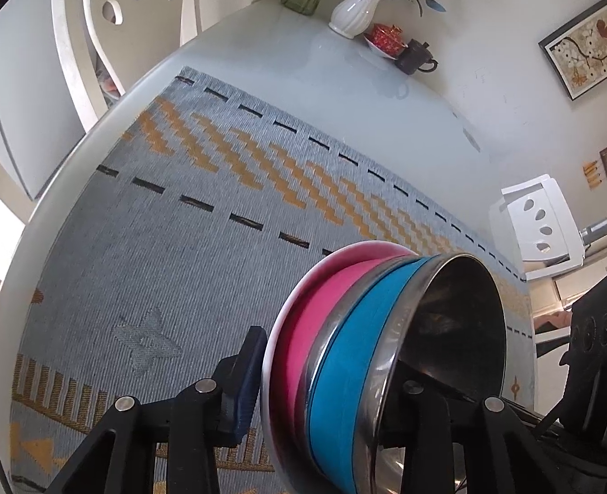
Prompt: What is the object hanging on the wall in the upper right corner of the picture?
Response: It is a framed picture with a dark frame.

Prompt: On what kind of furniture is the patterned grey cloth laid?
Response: A pale table

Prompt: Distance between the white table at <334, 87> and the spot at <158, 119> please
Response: 26.8 cm

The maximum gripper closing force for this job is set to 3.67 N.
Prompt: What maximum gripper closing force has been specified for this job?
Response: 3.67 N

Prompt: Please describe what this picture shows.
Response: A black gripper is positioned at a stack of nested pink and blue metal-lined bowls above a patterned grey cloth on a pale table, with chairs and small ornaments in the background.

